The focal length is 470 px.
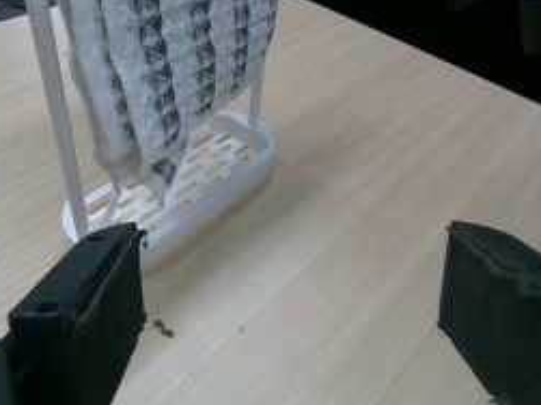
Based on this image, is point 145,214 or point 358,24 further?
point 358,24

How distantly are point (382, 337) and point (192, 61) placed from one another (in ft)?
0.595

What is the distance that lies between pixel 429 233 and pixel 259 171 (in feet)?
0.422

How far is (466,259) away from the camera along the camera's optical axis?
0.295 feet

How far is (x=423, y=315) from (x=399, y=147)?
0.547 feet

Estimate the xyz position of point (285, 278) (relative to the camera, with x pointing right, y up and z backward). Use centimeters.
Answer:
(0.9, -4.7, -28.7)

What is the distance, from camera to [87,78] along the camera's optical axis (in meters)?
0.170

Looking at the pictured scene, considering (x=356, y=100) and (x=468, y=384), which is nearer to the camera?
(x=468, y=384)

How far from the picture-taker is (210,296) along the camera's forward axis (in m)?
0.270

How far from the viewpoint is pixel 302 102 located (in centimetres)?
43.3

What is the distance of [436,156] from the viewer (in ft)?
1.316

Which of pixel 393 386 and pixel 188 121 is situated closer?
pixel 188 121

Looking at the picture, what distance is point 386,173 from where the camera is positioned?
376 mm

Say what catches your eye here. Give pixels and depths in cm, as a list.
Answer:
- cloth (169, 48): 19.4 cm

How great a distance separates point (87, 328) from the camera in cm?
6.9

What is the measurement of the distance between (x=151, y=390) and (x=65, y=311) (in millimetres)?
180

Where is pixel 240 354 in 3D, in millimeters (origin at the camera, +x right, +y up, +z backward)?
(-16, -81, -247)

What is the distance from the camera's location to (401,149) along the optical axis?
1.316 feet
